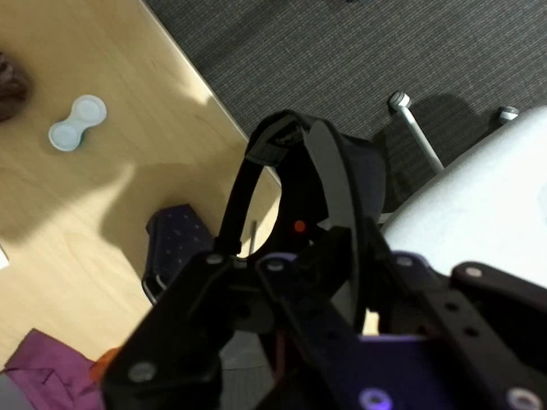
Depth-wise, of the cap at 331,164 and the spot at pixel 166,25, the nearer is the cap at 331,164.
